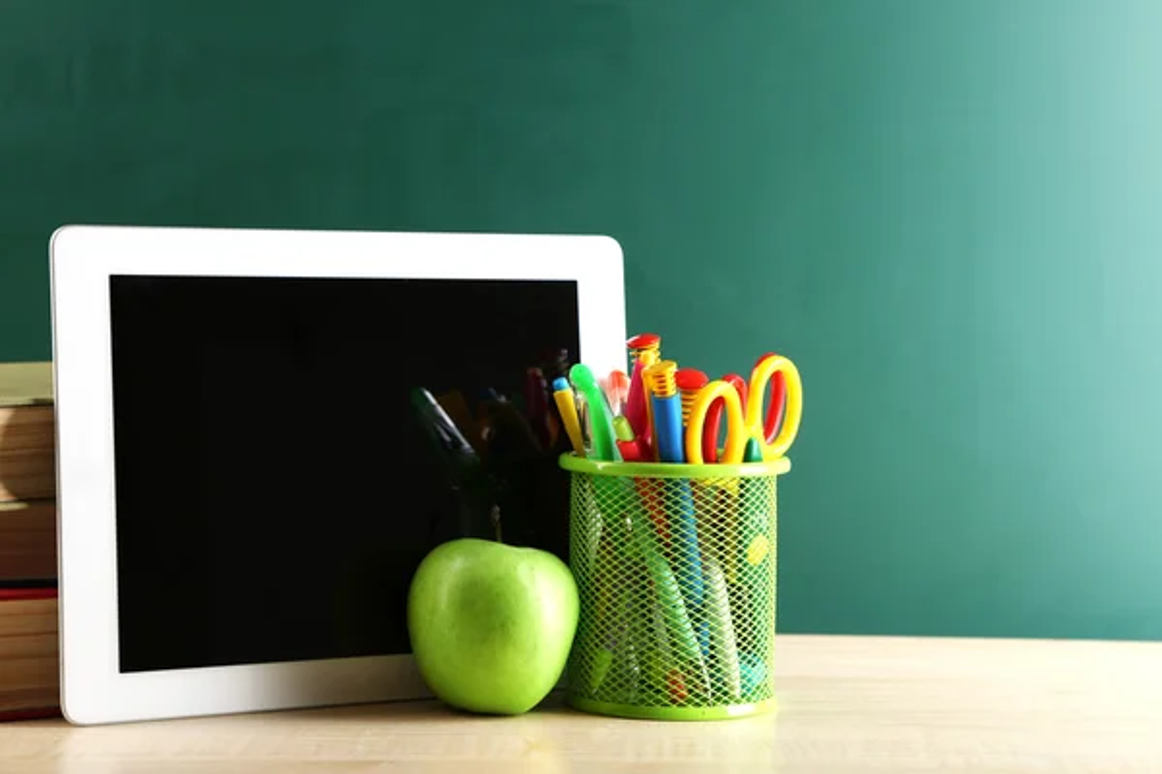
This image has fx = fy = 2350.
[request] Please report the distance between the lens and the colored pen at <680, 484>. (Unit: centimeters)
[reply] 90.0 cm
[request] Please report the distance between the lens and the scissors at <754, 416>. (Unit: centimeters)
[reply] 92.0 cm
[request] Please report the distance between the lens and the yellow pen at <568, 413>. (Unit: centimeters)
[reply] 93.3 cm
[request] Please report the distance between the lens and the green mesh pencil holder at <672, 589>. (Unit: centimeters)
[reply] 89.8 cm
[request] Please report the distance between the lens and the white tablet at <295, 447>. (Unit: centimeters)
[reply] 91.9 cm
